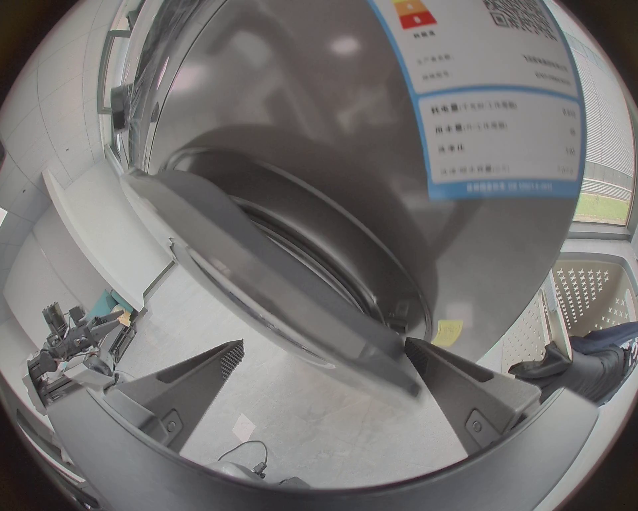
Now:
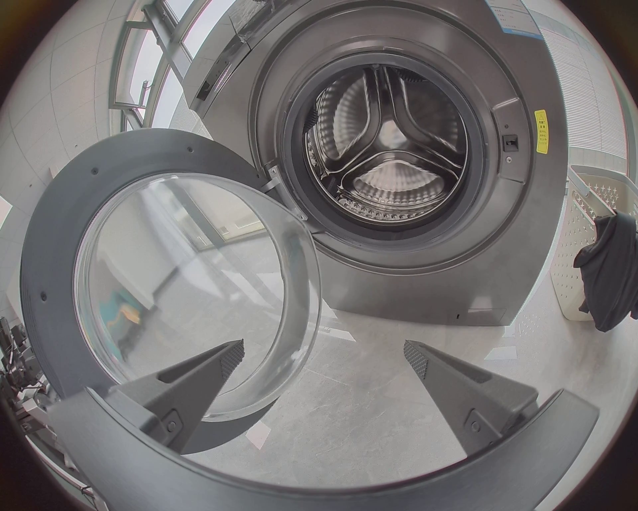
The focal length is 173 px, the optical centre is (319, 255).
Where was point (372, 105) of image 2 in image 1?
hidden
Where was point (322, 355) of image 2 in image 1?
[276, 384]
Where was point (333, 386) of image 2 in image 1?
[281, 412]
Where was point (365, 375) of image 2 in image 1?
[305, 408]
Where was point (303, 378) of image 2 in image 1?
[260, 401]
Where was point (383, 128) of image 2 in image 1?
hidden
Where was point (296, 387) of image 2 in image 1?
[255, 407]
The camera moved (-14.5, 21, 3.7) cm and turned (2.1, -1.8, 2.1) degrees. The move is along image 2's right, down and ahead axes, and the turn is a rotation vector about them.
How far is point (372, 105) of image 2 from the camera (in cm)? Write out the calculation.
In image 1: hidden, so can't triangulate
Estimated depth ≈ 35.7 cm
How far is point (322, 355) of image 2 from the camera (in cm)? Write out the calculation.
In image 1: (276, 384)
Lens distortion: too large to triangulate
Estimated depth ≈ 53.4 cm
